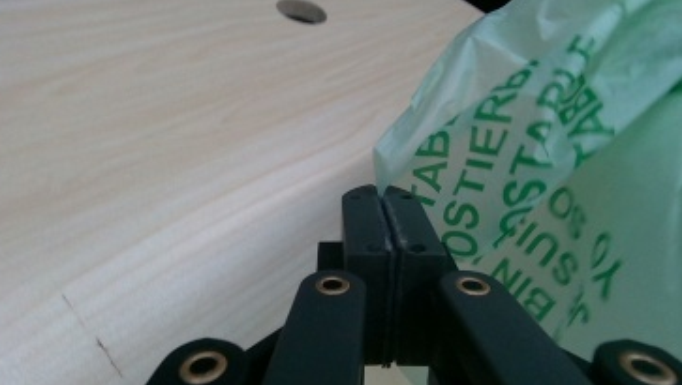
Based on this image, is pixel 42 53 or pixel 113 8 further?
pixel 113 8

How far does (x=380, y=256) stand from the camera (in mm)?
81

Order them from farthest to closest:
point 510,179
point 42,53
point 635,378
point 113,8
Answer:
point 113,8 → point 42,53 → point 510,179 → point 635,378

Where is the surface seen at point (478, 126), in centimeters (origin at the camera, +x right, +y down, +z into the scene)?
(3.7, -1.8, 11.0)

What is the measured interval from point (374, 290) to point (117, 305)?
0.141m

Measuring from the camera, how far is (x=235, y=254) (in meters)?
0.204

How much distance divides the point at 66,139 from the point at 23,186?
3.6 cm

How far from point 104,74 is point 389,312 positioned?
26.2cm

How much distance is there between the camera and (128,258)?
18.7cm

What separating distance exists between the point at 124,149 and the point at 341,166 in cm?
12.8

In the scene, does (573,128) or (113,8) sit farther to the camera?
(113,8)

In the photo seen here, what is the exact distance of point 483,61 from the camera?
4.70 inches

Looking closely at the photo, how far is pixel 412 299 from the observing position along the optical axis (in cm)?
8.1

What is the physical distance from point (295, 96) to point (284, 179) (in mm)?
84

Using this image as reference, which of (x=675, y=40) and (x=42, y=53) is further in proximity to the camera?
(x=42, y=53)

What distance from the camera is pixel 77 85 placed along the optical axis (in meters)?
0.248

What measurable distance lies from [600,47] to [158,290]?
0.191 m

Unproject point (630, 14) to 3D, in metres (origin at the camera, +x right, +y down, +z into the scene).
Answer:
(0.085, -0.053, 0.119)

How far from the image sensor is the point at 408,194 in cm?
11.8

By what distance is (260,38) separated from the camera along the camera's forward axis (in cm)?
33.9

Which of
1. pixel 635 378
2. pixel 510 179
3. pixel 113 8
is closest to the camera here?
pixel 635 378

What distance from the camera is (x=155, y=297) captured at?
0.589ft

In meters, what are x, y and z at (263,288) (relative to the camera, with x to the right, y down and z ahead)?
(-0.037, 0.046, 0.196)
